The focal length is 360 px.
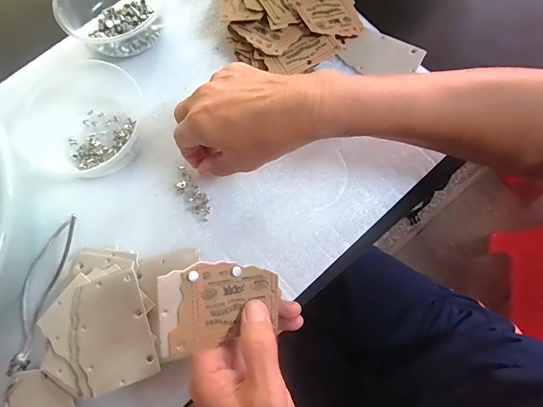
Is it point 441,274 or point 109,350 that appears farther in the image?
point 441,274

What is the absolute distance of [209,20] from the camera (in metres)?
0.390

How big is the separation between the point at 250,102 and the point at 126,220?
0.169 m

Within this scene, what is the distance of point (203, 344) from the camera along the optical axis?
0.237m

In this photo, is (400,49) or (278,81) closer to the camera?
(278,81)

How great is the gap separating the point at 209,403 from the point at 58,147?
10.91 inches

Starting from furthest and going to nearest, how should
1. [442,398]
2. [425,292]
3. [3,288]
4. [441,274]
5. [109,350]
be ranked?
[441,274] → [425,292] → [442,398] → [3,288] → [109,350]

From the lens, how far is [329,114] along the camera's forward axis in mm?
241

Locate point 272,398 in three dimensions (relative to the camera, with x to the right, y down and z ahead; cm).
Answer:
(0.0, 11.7, 21.4)

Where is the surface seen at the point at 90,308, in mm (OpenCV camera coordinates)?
(-144, 84, 283)

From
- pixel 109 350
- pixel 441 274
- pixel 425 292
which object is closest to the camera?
pixel 109 350

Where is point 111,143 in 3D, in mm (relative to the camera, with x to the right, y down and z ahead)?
(-158, -59, 352)

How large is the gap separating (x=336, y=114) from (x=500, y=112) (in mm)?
116

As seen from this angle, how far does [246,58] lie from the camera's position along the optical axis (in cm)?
36.3

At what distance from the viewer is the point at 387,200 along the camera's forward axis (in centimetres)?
32.8

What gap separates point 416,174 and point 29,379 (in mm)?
372

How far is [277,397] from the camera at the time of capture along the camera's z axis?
21.7cm

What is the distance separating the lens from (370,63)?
0.365 m

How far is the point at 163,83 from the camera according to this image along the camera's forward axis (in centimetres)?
37.6

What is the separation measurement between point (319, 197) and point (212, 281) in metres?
0.138

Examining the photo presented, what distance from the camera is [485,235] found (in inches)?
42.68

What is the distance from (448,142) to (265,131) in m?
0.136

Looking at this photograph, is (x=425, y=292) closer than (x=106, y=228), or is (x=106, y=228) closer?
(x=106, y=228)
